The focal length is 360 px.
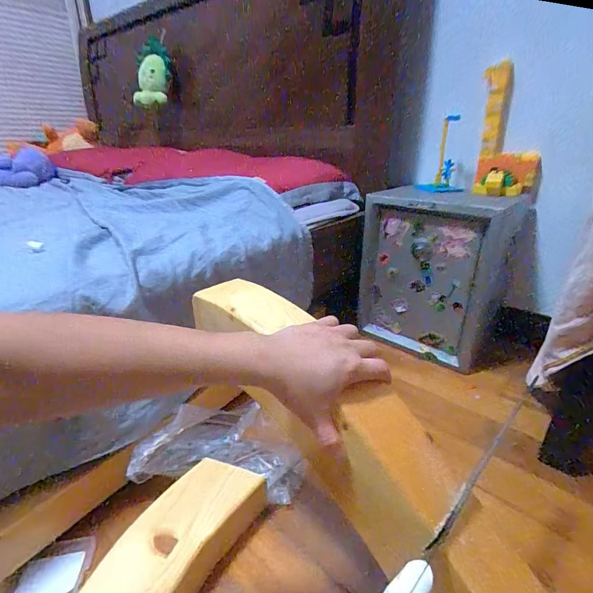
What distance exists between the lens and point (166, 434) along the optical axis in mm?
532

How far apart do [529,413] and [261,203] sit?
29.96 inches

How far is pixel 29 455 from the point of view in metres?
0.472

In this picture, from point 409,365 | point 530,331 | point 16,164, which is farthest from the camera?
point 16,164

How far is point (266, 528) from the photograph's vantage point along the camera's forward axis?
53.7cm

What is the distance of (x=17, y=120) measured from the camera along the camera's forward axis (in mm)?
1760

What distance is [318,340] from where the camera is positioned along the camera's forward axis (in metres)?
0.332

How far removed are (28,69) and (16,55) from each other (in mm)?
66

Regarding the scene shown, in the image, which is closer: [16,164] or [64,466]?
[64,466]

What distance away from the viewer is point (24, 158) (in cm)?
125.2

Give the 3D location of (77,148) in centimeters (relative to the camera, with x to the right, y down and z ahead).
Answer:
(-108.1, -73.1, 176.2)

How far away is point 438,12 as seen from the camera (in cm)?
74.2

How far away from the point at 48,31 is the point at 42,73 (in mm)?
193

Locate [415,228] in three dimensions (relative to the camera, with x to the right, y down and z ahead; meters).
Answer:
(0.286, -0.162, 0.856)

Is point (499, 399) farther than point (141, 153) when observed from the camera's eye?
No

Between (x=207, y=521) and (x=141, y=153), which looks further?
(x=141, y=153)

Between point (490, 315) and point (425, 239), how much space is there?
9.13 inches

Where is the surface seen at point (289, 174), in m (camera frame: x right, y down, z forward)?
(-0.022, -0.380, 1.112)

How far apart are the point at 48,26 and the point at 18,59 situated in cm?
21.8

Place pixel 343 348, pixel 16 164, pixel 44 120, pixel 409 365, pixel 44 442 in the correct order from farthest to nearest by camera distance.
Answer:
1. pixel 44 120
2. pixel 16 164
3. pixel 409 365
4. pixel 44 442
5. pixel 343 348

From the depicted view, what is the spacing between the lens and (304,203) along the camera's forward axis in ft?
2.995

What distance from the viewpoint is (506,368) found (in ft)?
2.692

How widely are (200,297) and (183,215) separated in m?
0.469
